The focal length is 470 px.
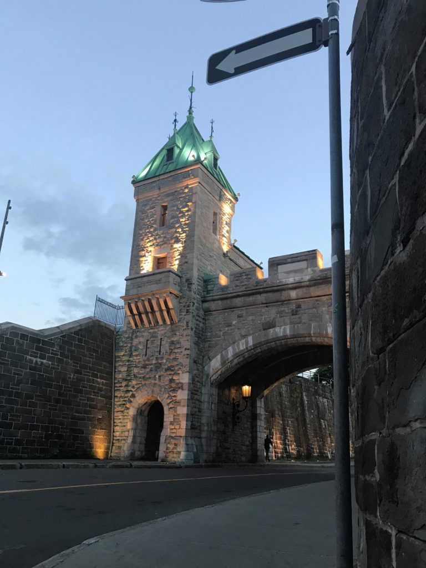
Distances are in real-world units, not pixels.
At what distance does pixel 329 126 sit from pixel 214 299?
14.9m

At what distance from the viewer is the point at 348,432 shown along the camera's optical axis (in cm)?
212

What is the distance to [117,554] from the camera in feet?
11.0

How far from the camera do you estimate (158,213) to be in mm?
19438

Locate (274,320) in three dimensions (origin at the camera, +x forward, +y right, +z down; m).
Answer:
(16.05, 2.12, 1.25)

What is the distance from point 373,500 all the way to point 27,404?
14.8 meters

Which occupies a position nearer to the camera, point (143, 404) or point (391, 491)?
point (391, 491)

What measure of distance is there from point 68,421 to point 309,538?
44.8ft

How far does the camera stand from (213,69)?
3209mm

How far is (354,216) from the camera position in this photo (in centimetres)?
238

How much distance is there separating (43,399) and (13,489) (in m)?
9.22

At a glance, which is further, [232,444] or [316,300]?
[232,444]

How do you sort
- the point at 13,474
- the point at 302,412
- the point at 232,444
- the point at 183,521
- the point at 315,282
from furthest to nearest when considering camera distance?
the point at 302,412
the point at 232,444
the point at 315,282
the point at 13,474
the point at 183,521

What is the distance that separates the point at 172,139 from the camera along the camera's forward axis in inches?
839

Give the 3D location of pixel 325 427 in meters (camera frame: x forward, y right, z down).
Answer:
(31.30, 7.52, 9.63)

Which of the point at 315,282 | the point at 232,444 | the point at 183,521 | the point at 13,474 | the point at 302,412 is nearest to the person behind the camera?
the point at 183,521

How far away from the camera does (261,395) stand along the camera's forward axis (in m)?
20.3

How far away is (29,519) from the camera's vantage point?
467 cm

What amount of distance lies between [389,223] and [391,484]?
2.72 feet

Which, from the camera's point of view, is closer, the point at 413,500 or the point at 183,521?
the point at 413,500

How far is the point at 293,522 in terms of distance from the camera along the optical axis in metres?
4.65

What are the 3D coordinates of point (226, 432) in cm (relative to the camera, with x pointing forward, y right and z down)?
(1794, 52, 571)

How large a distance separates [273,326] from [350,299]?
543 inches
